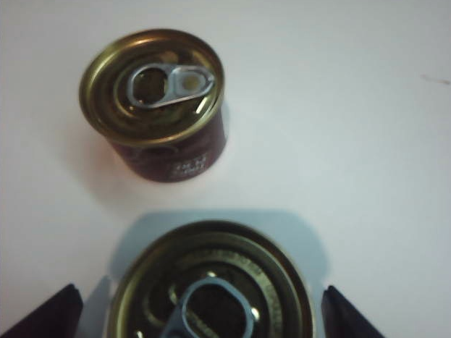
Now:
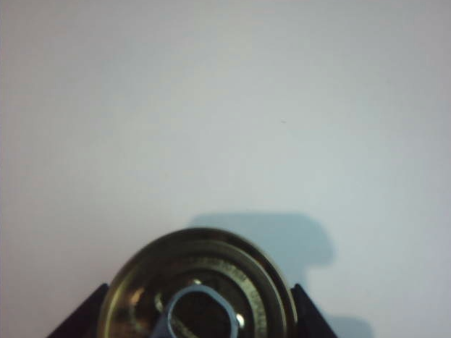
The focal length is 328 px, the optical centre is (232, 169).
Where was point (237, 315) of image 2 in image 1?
moved
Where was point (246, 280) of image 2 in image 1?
moved
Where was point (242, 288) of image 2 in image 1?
moved
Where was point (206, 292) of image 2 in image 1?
moved
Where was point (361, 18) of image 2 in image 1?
out of view
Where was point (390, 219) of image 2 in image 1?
[350, 44]
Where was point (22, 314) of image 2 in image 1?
out of view
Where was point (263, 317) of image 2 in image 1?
moved
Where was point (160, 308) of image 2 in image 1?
on the gripper
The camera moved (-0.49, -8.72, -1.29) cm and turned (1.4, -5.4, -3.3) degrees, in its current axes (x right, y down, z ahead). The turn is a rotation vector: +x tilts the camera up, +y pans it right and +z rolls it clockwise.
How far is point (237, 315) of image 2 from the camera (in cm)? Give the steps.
Same point in image 1: it moved, so can't triangulate
Depth ≈ 9.1 cm
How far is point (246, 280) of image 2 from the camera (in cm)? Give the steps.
Same point in image 1: it moved, so can't triangulate
Depth ≈ 9.4 cm
